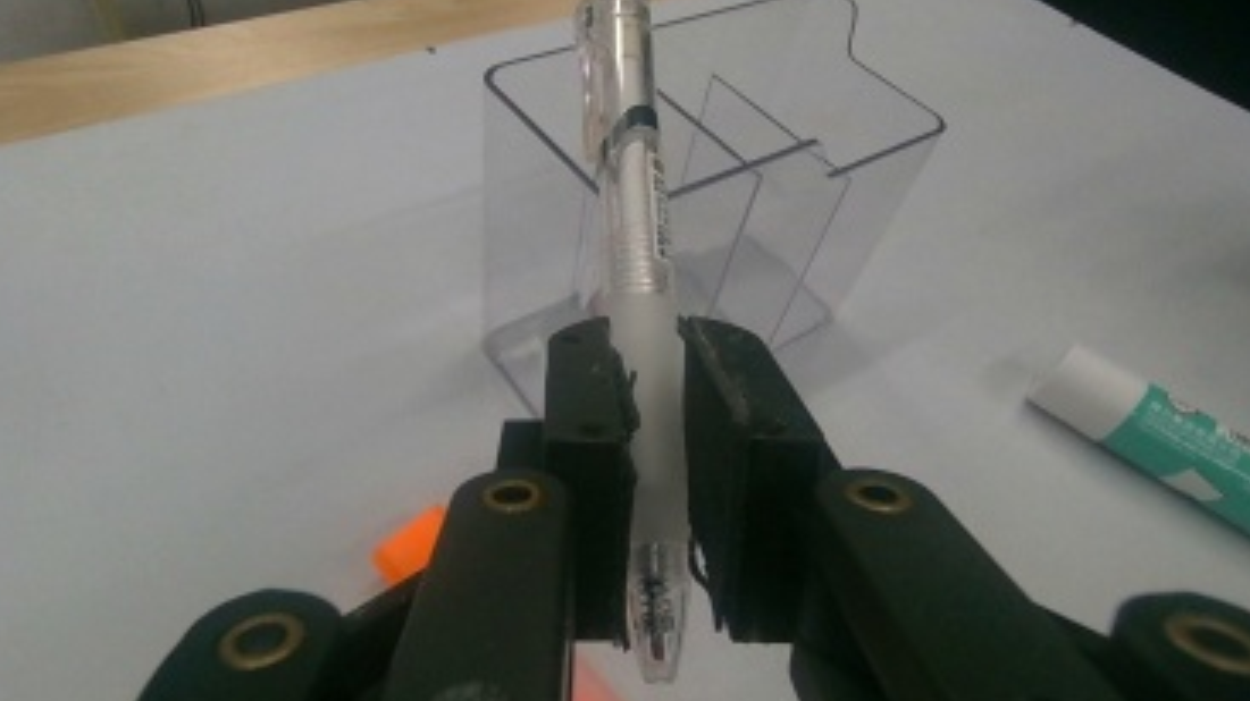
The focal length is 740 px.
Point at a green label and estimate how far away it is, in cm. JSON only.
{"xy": [1207, 461], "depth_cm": 23.1}
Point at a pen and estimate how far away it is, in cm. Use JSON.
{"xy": [635, 301], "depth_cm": 11.7}
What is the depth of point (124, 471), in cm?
21.3
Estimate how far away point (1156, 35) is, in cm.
71.2
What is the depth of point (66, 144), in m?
0.301
